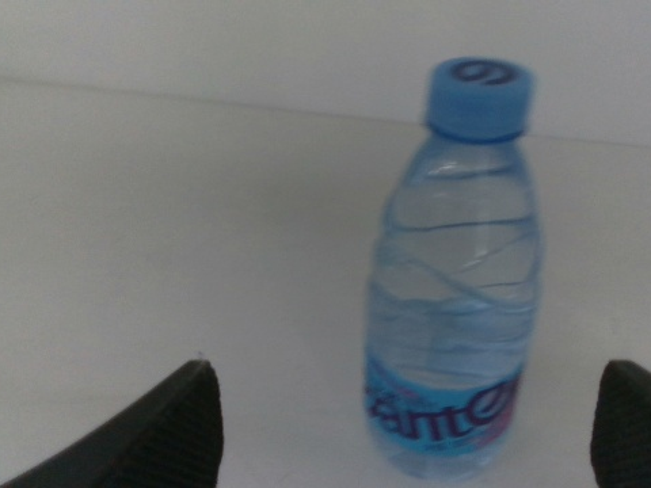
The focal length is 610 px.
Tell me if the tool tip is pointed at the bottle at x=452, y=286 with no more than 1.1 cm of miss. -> no
